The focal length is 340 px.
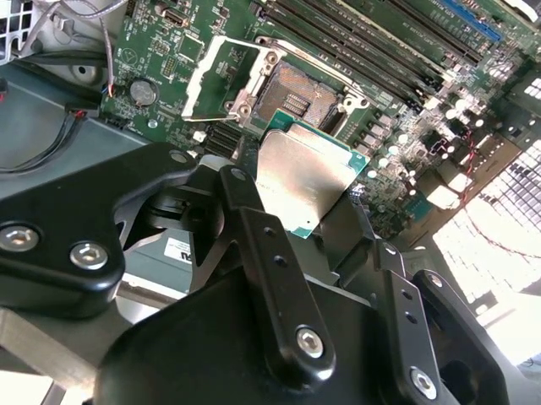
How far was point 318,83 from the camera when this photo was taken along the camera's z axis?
0.261 meters

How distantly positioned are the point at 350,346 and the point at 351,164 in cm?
8.6

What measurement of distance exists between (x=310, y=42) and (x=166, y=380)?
0.245 meters

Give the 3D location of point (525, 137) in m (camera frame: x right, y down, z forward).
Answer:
(0.197, -0.049, 0.254)

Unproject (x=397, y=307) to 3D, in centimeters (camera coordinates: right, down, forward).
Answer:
(3.3, 2.7, 8.5)

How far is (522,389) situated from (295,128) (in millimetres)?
107

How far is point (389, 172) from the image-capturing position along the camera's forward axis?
309 millimetres

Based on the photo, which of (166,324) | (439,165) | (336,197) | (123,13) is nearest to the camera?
(166,324)

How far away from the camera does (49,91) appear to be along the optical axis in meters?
0.277

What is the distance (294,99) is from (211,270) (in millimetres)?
205

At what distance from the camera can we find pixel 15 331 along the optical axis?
5.8 centimetres

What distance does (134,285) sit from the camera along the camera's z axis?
0.598ft

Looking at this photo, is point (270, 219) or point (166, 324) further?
point (270, 219)

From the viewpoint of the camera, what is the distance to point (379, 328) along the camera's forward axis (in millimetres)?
83

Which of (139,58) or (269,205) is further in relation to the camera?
(139,58)

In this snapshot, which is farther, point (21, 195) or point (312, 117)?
point (312, 117)

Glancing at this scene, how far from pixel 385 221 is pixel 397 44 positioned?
170 mm

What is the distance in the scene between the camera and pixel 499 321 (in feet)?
0.711

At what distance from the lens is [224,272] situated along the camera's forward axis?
0.295 feet

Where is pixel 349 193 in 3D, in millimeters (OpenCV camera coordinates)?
(36, -3, 150)

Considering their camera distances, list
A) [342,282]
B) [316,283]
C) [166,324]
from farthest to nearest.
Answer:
1. [342,282]
2. [316,283]
3. [166,324]

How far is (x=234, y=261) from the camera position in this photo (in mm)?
87

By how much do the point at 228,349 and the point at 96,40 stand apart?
0.288m
